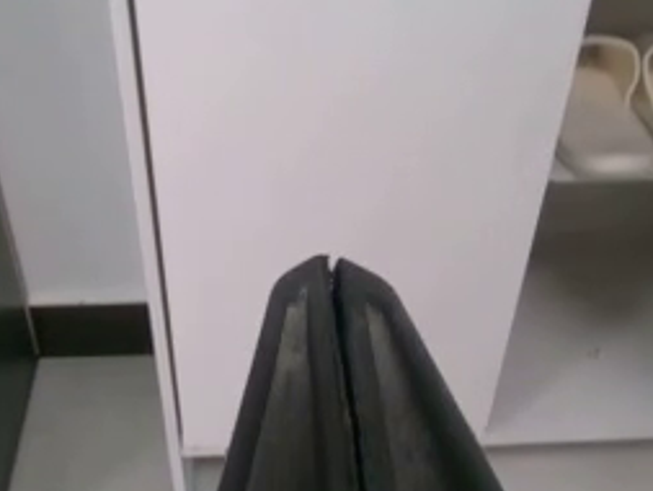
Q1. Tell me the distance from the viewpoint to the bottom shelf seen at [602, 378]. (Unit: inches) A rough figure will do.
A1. 28 inches.

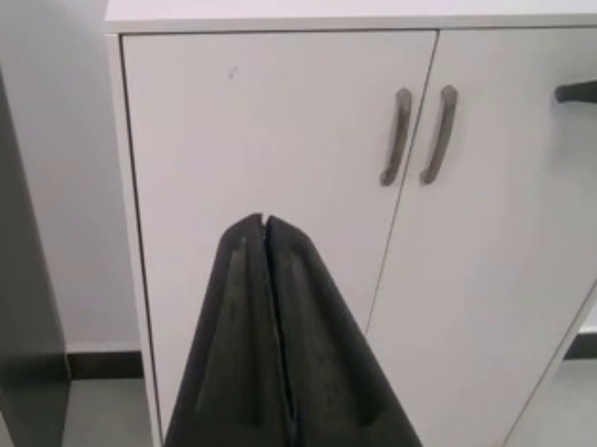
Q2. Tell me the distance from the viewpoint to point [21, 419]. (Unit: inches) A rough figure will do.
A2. 30 inches.

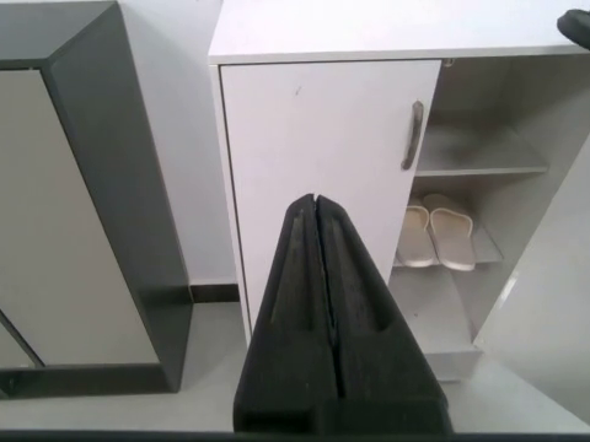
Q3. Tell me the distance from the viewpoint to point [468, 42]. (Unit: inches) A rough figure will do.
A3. 19 inches.

